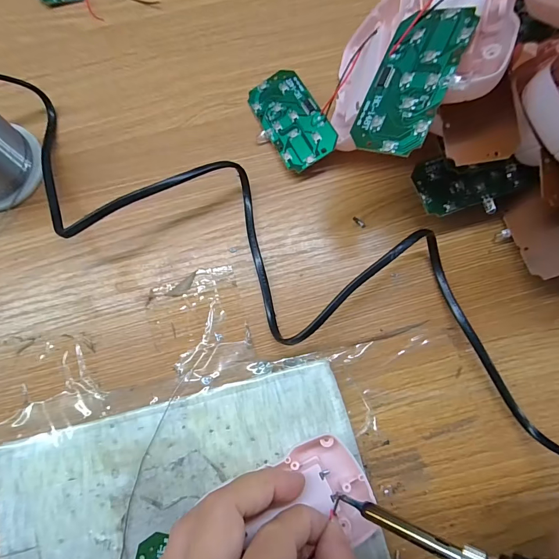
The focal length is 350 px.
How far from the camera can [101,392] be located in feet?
0.651

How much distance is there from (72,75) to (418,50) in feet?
0.760

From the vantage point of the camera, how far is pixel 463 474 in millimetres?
191

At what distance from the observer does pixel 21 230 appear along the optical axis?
8.99 inches

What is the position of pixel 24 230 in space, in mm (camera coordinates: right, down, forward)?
(-166, -31, 229)

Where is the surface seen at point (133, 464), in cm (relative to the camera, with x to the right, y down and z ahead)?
(-8.1, 10.3, 18.4)

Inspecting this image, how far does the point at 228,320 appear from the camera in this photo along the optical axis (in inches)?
8.39

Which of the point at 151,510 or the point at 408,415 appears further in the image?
the point at 408,415

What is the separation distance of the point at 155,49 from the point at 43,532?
12.42 inches

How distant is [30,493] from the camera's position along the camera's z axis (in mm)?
180

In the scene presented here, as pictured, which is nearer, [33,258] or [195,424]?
[195,424]

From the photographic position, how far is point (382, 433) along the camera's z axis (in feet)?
0.646

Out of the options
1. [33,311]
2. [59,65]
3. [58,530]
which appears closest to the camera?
[58,530]

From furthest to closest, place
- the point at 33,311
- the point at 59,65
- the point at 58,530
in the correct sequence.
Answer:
the point at 59,65 → the point at 33,311 → the point at 58,530

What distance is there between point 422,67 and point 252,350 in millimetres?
171

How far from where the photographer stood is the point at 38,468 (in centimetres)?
18.3

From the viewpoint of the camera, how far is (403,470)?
192 mm

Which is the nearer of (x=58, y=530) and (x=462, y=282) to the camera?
(x=58, y=530)

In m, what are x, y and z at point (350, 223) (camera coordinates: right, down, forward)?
(0.046, -0.036, 0.232)

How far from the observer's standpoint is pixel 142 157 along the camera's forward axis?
0.242 meters

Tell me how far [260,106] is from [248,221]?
3.30 inches

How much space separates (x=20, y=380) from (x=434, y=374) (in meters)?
0.249

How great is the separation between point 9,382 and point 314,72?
28.4cm
